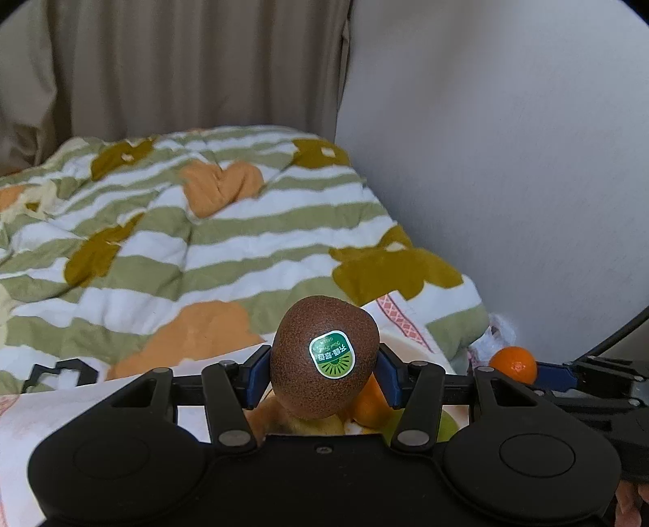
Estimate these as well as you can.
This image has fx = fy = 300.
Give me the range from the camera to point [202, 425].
7.8in
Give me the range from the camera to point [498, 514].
1.4in
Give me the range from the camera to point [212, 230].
24.5in
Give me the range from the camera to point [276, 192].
28.3in
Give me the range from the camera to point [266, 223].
25.9in
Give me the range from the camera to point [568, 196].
16.9in
